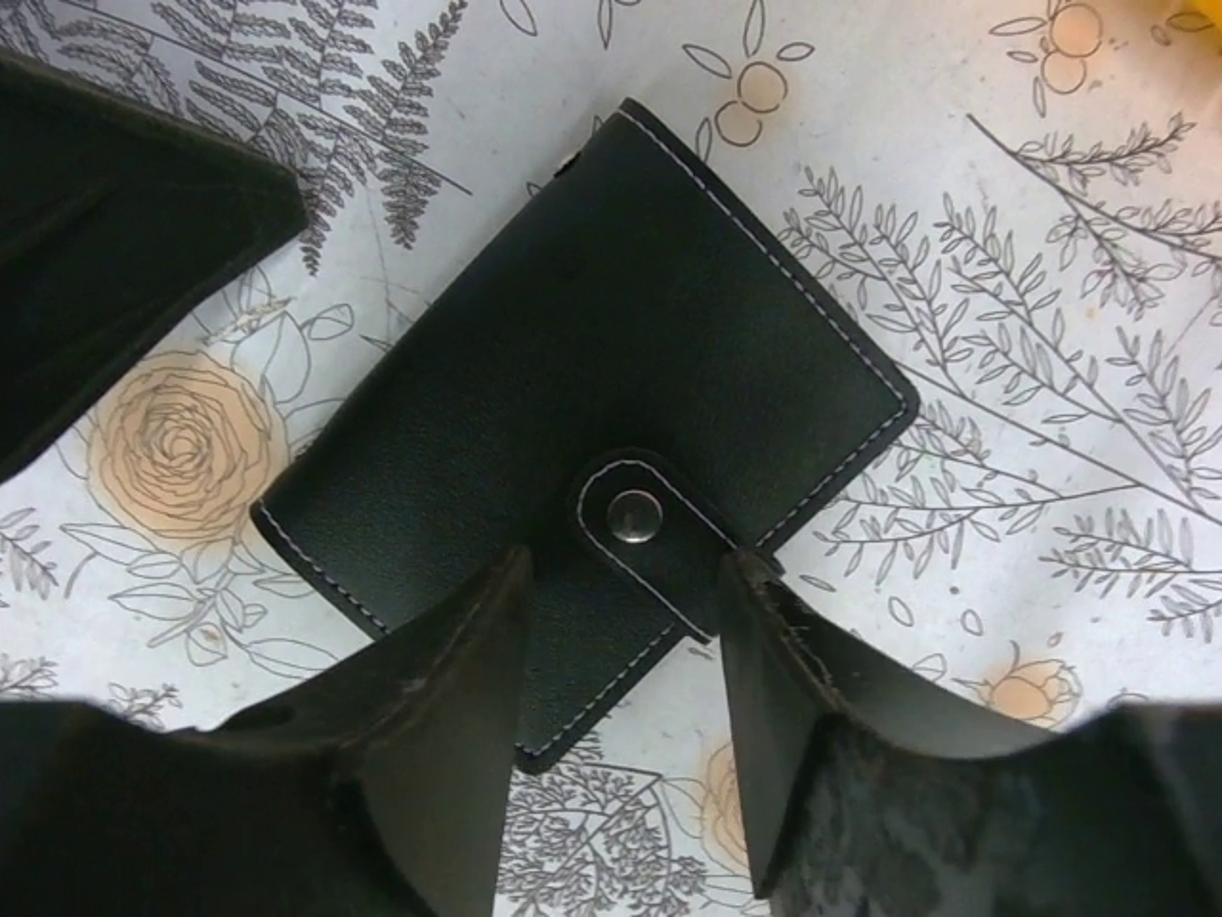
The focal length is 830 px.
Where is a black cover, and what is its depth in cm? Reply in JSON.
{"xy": [634, 352], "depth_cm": 15.0}
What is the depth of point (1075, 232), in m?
0.163
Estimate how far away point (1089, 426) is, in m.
0.169
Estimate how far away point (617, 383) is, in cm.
15.1
